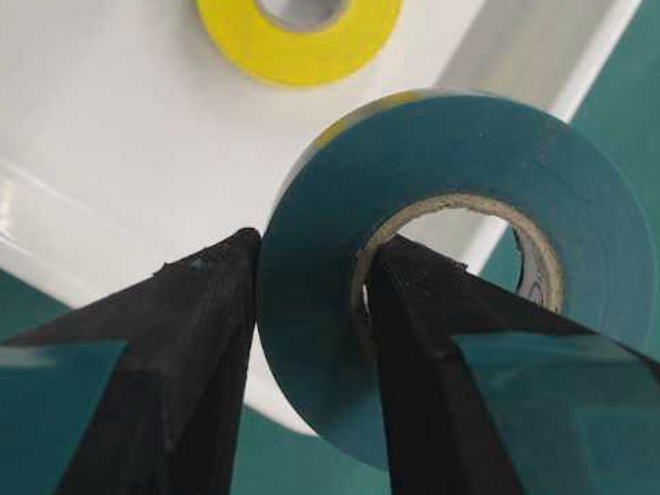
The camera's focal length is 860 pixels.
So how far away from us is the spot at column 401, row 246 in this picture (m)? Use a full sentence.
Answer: The z-distance from the camera to the spot at column 401, row 246 is 0.150 m.
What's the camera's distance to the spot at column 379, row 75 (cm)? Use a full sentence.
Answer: The spot at column 379, row 75 sits 32.9 cm from the camera.
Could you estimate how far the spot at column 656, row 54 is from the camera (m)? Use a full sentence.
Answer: The estimated depth of the spot at column 656, row 54 from the camera is 0.347 m.
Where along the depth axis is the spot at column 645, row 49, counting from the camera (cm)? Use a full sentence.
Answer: The spot at column 645, row 49 has a depth from the camera of 34.6 cm.
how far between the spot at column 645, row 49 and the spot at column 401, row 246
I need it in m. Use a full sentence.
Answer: The distance of the spot at column 645, row 49 from the spot at column 401, row 246 is about 0.241 m.
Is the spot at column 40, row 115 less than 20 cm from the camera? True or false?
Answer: false
